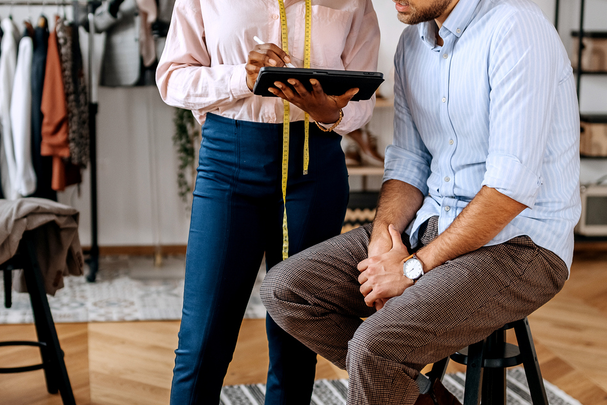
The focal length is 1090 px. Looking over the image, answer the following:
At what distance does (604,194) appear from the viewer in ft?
17.9

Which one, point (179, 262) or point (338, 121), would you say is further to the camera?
point (179, 262)

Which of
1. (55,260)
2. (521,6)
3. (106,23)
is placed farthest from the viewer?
(106,23)

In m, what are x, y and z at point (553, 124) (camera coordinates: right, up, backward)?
(0.46, 0.15, -2.05)

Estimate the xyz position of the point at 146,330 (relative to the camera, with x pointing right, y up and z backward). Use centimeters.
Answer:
(-59, -48, -403)

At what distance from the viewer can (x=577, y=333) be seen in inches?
162

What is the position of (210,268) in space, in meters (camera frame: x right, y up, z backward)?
(-0.19, -0.13, -2.17)

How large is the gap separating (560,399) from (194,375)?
155cm

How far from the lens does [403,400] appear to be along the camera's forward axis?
195cm

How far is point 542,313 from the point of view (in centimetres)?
443

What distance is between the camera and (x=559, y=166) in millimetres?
2064

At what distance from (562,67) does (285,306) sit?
69cm

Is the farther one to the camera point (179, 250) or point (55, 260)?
point (179, 250)

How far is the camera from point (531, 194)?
1.98 metres

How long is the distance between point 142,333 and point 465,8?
228cm

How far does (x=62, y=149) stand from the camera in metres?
4.63

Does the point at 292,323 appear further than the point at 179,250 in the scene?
No

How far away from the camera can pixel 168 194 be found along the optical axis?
17.6ft

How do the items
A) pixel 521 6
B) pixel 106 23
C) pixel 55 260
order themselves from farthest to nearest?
pixel 106 23 → pixel 55 260 → pixel 521 6

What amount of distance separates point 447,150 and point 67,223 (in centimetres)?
129

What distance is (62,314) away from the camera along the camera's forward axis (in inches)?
165

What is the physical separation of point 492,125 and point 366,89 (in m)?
0.24

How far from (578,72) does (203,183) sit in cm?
370
